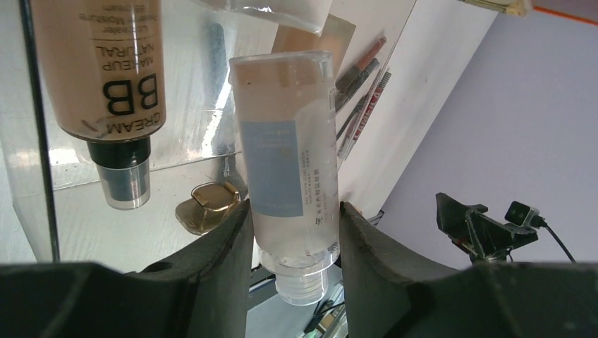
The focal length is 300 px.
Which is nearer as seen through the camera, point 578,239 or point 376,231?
point 376,231

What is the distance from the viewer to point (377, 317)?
0.075 meters

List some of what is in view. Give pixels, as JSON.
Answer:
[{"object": "clear drawer", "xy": [77, 219]}, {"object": "BB cream tube", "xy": [106, 70]}, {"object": "clear tube", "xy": [285, 162]}]

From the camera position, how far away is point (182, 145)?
26.9 cm

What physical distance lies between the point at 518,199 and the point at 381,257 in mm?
949

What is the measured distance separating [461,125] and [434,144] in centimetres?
9.2

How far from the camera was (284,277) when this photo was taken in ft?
0.454

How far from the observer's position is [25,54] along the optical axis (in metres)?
0.161

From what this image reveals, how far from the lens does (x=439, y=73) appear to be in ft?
2.290

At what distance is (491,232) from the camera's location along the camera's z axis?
49.8 centimetres

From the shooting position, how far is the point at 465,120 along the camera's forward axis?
88.7 centimetres

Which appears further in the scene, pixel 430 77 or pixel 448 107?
pixel 448 107

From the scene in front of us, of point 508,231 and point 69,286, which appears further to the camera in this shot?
point 508,231

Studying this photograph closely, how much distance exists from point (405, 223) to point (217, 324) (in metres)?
1.008

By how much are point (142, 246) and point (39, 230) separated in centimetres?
9.5

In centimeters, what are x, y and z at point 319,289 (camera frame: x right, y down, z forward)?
(0.9, 5.8, 14.7)

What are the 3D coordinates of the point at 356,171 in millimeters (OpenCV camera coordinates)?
(118, 2, 639)

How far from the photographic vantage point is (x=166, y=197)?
28.9 cm
